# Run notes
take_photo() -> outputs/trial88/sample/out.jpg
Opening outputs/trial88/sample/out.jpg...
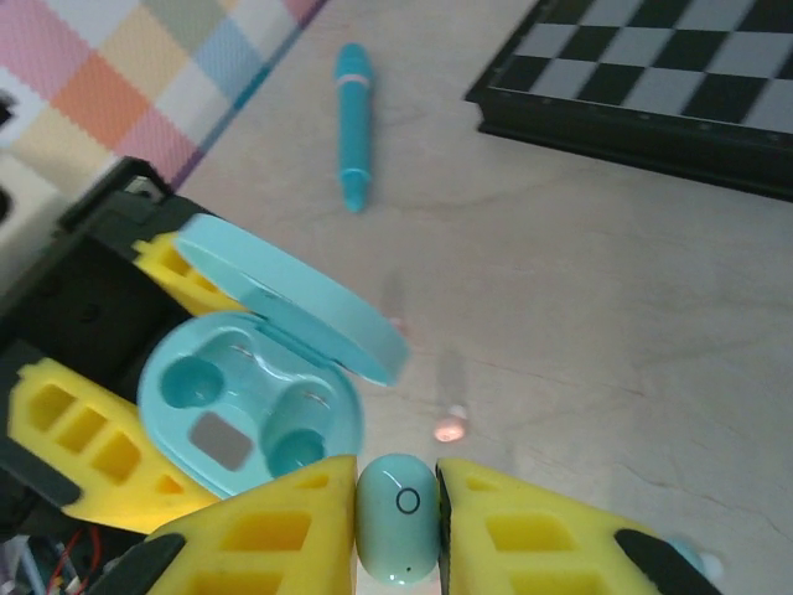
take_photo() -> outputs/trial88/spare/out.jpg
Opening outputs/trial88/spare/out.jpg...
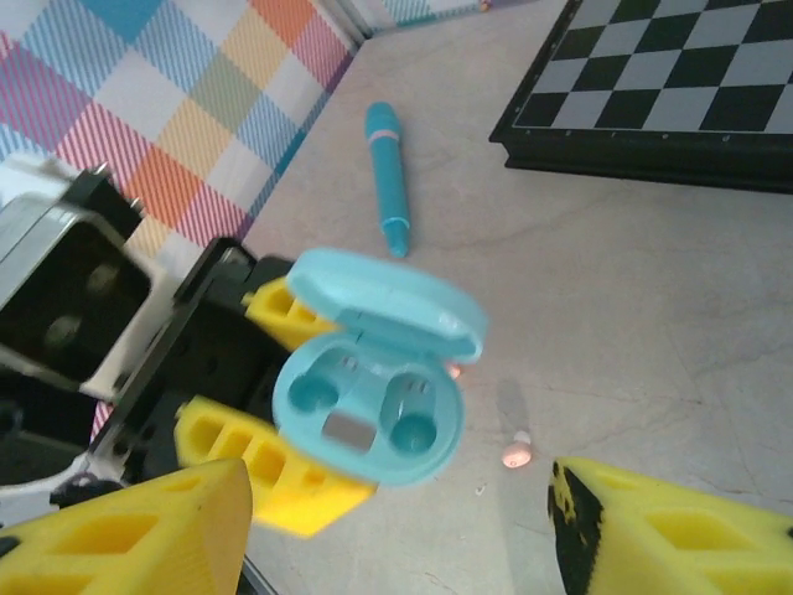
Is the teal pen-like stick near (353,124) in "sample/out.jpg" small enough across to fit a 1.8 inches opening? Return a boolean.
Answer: true
